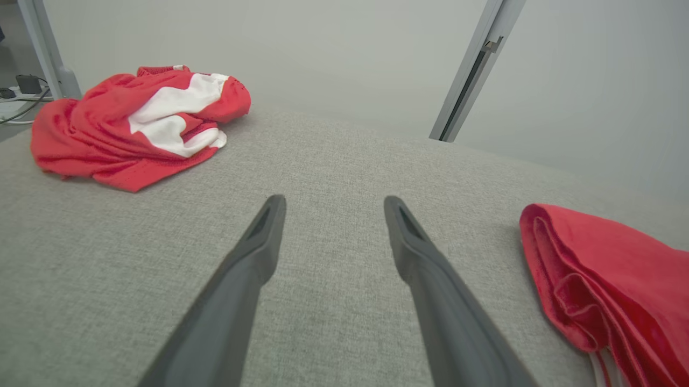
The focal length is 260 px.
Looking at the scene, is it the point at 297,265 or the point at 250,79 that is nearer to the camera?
the point at 297,265

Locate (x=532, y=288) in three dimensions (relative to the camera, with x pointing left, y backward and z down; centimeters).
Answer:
(-13.7, -18.8, 7.5)

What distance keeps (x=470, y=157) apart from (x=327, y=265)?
0.860 ft

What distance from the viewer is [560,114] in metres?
0.640

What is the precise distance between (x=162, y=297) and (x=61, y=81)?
0.940 m

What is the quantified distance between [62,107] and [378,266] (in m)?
0.334

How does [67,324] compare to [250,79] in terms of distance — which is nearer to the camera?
[67,324]

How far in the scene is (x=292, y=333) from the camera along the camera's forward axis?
5.56 inches

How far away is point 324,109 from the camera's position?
2.247ft

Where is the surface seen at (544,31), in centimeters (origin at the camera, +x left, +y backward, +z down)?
(-42.8, -54.3, -32.9)

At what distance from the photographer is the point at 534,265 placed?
192 mm

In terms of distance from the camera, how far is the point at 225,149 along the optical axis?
26.2 cm

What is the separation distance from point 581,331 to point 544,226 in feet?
0.243

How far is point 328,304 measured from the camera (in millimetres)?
156

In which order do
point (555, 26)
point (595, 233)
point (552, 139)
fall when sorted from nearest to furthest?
1. point (595, 233)
2. point (555, 26)
3. point (552, 139)

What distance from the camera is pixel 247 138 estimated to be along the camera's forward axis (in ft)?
0.944

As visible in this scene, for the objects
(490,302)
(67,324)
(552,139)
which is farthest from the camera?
(552,139)

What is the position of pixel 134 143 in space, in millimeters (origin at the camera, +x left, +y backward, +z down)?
(163, -202, -33)

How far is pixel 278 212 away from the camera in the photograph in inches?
3.63

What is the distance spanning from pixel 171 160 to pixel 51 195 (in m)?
0.084

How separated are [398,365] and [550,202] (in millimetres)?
261

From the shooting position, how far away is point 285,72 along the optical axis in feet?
2.100

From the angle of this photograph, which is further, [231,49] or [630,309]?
[231,49]
